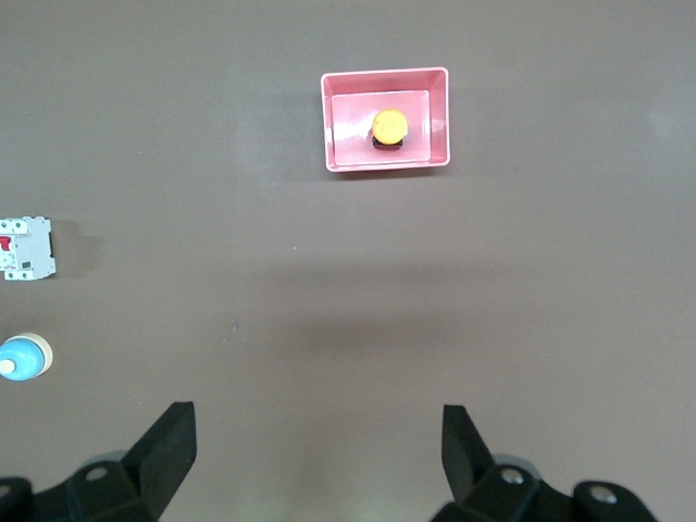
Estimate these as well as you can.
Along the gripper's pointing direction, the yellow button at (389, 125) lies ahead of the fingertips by 32.5cm.
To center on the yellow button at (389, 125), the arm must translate right.
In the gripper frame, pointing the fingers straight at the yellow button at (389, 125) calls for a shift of 5.7cm to the right and 17.6cm up.
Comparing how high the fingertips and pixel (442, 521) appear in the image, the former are higher.
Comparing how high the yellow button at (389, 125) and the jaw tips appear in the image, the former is higher.
